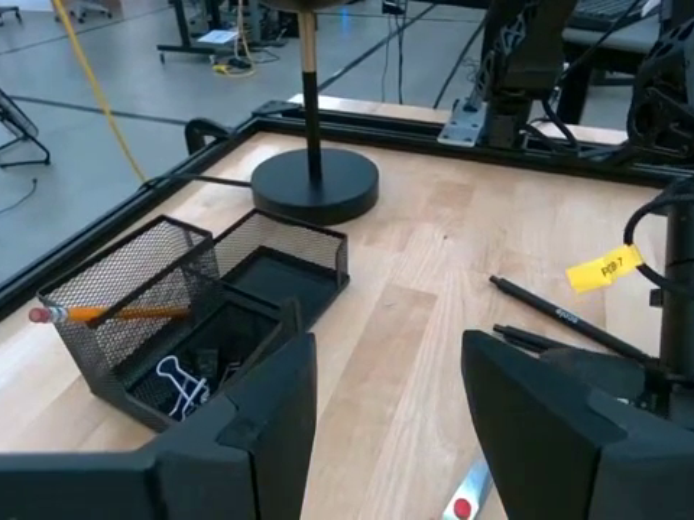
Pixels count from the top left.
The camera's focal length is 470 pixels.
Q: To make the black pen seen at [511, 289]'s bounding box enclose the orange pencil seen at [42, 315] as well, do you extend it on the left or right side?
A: left
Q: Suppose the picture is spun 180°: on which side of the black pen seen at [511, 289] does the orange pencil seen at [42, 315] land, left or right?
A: right
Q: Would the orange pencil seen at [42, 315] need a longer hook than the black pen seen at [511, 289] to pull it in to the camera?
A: no
